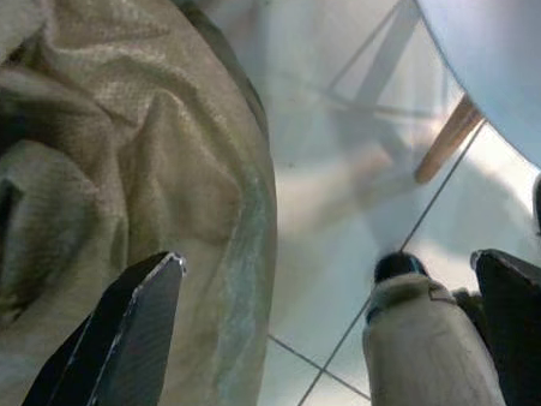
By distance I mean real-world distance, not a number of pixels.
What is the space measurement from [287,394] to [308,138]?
13.24 inches

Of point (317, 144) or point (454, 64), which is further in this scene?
point (317, 144)

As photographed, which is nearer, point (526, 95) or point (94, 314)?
point (94, 314)

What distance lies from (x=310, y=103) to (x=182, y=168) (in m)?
0.39

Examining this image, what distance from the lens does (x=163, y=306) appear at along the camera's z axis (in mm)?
101

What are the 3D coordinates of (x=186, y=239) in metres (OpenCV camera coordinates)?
(-0.047, 0.021, 0.280)

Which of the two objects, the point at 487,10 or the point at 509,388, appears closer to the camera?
the point at 509,388

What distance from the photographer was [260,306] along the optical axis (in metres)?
0.34

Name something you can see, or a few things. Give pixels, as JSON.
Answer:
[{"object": "olive bag", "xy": [55, 184]}]

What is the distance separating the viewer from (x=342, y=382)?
0.63 meters

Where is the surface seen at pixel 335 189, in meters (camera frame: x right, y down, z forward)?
(0.084, -0.017, 0.627)

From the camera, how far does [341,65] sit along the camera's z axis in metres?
0.63

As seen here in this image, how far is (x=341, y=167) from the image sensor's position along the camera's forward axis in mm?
627

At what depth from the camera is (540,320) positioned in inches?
3.21

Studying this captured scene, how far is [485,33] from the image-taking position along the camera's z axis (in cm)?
20.3

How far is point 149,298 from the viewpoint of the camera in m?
0.09

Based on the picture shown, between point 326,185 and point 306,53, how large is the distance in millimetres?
174

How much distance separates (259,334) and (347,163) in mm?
329
